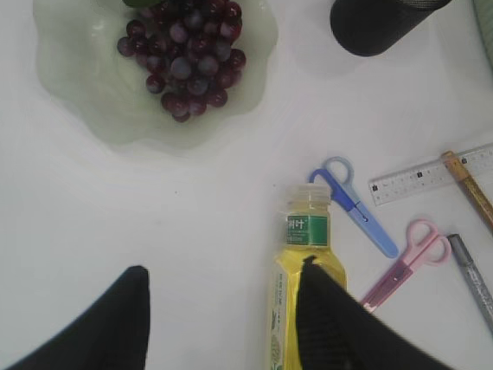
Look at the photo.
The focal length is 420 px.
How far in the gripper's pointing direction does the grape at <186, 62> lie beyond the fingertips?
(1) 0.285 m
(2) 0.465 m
(1) 0.285 m
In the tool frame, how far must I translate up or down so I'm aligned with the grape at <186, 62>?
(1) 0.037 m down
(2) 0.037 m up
(2) 0.037 m up
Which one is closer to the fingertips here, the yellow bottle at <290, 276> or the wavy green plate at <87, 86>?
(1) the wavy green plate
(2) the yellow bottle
(2) the yellow bottle
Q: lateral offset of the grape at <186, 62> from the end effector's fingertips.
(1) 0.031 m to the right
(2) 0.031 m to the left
(2) 0.031 m to the left
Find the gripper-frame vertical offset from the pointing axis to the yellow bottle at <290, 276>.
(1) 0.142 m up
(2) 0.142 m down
(2) 0.142 m down
